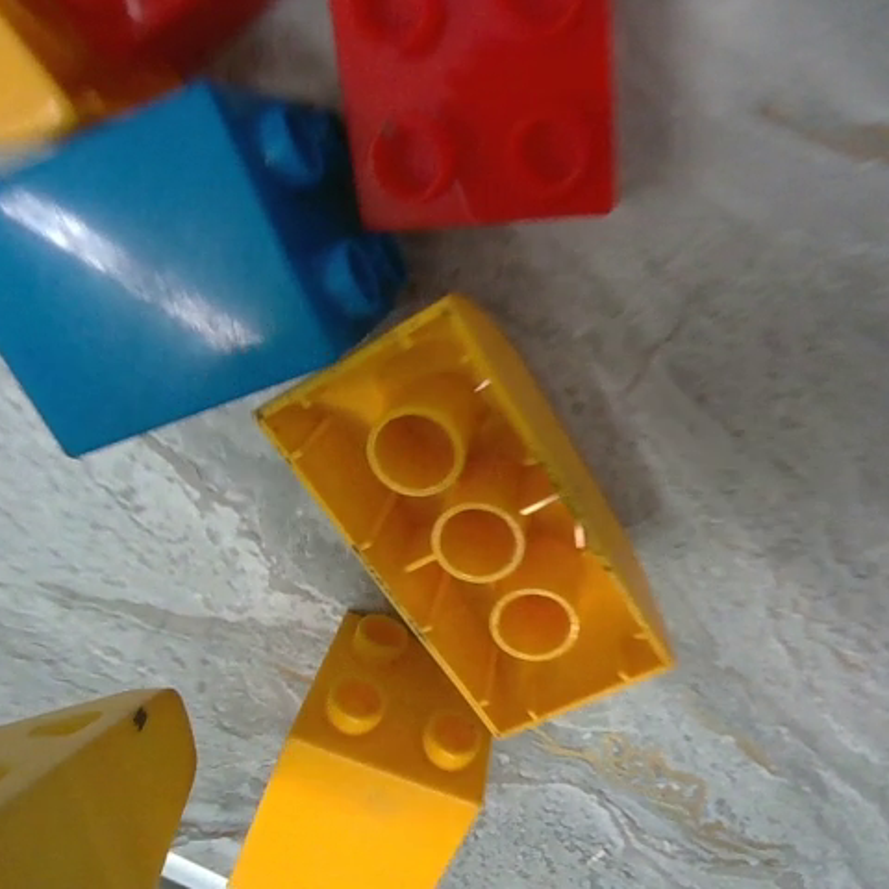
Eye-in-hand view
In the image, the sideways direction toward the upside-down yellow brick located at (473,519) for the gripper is left.
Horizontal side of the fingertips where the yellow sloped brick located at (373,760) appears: left
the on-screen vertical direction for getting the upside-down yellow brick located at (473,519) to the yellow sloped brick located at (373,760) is down
